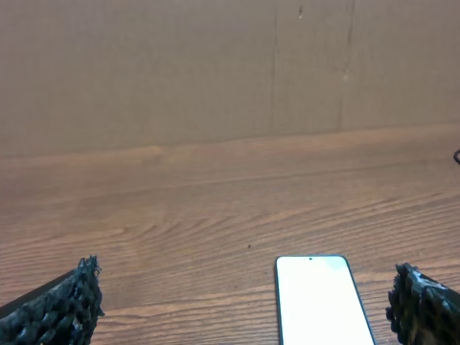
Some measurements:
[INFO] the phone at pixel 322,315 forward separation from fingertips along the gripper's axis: 11.9cm
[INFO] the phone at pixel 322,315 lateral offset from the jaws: Right: 6.4cm
